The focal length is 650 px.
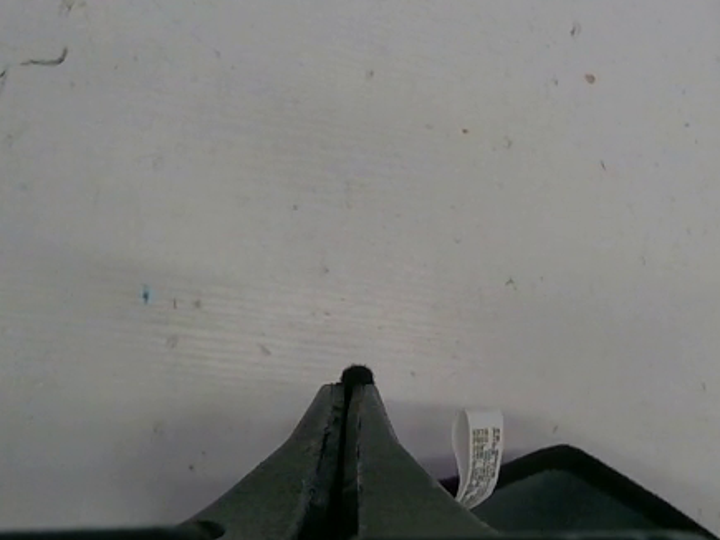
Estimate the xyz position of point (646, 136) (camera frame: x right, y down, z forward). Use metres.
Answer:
(0.156, -0.073, 0.346)

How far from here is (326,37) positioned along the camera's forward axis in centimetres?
28.0

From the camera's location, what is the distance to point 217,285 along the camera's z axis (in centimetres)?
24.4

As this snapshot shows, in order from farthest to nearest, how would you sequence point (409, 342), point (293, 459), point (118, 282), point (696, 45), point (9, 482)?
point (696, 45) > point (409, 342) > point (118, 282) > point (9, 482) > point (293, 459)

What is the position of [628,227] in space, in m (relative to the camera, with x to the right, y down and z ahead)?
(0.139, -0.022, 0.329)

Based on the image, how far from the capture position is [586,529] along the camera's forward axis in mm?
280

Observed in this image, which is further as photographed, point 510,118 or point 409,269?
point 510,118

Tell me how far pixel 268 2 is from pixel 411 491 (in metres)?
0.238

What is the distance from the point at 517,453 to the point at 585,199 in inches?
5.15

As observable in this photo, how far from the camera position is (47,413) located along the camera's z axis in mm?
215

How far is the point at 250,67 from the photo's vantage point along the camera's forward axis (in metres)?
0.264

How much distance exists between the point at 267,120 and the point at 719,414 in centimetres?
27.6

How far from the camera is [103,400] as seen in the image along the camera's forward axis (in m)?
0.222

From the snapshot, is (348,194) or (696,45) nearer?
(348,194)

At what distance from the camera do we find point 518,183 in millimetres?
307

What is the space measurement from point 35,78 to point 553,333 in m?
0.237

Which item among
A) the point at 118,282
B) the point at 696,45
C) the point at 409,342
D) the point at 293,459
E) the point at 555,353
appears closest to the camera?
the point at 293,459

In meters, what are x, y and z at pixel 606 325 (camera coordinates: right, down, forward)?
(0.122, 0.028, 0.313)

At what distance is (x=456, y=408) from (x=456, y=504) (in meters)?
0.196

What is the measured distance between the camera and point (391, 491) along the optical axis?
0.282 ft

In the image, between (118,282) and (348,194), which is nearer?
(118,282)

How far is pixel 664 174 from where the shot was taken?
346 millimetres

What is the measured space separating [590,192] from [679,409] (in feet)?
0.398
